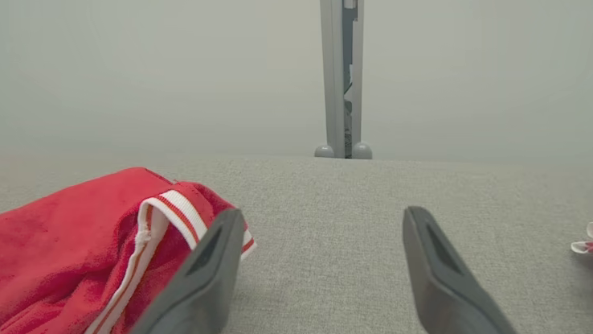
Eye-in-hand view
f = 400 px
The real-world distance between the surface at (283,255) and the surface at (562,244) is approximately 0.228m.
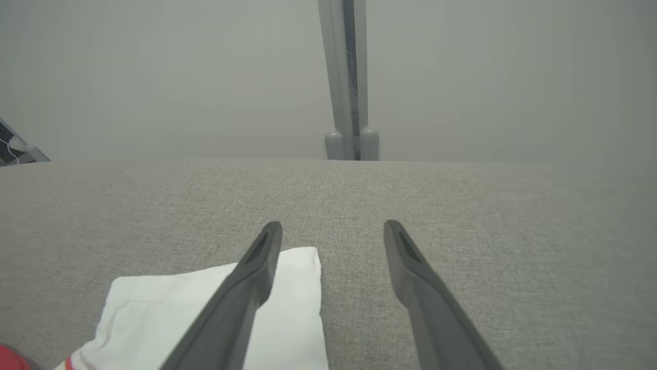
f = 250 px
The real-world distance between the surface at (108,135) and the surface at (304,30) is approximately 0.662m.
